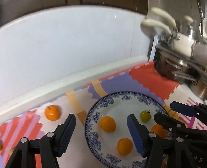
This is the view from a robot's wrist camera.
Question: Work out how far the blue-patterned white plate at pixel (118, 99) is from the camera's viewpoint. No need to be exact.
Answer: 268 mm

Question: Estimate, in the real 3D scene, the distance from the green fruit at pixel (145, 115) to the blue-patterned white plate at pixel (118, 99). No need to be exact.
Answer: 88 mm

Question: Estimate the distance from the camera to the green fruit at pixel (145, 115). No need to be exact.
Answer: 209 mm

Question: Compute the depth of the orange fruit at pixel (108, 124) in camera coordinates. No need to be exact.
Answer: 189 mm

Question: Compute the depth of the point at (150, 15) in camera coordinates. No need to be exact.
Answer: 372 mm

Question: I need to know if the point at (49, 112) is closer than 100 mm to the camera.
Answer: no

